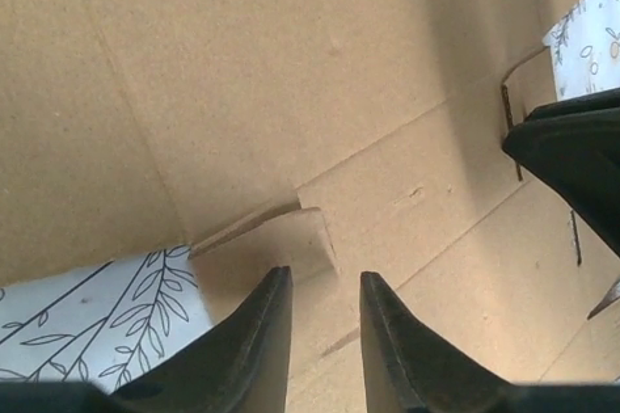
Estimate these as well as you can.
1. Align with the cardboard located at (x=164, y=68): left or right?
Left
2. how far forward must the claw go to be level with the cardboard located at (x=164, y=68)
2.8 centimetres
